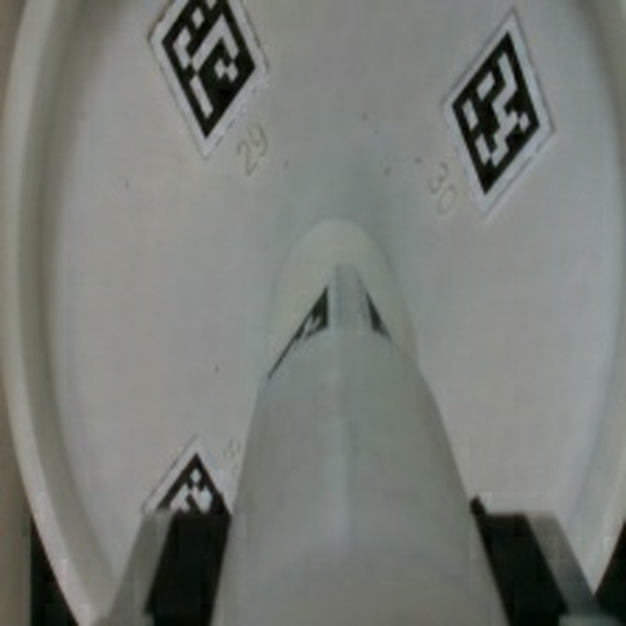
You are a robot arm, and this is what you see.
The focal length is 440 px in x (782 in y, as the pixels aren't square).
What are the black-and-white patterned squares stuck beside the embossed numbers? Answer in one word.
markers
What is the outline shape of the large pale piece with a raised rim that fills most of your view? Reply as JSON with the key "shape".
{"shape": "round"}
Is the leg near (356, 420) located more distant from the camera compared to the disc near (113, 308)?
No
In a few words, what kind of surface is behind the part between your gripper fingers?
smooth white plastic surface
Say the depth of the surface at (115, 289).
Approx. 14.5 centimeters
